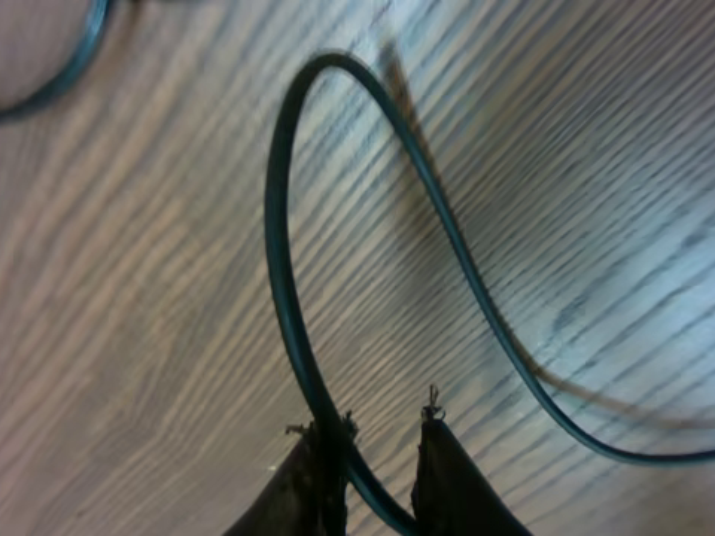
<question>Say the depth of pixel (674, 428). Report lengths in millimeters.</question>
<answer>161 millimeters</answer>
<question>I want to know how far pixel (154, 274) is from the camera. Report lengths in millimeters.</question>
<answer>184 millimeters</answer>
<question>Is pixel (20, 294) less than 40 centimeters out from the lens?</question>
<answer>yes</answer>
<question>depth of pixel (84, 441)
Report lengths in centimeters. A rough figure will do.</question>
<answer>24 centimeters</answer>
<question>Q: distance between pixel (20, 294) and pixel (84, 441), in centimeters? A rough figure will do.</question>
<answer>8 centimeters</answer>
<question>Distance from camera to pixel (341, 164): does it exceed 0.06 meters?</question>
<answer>yes</answer>
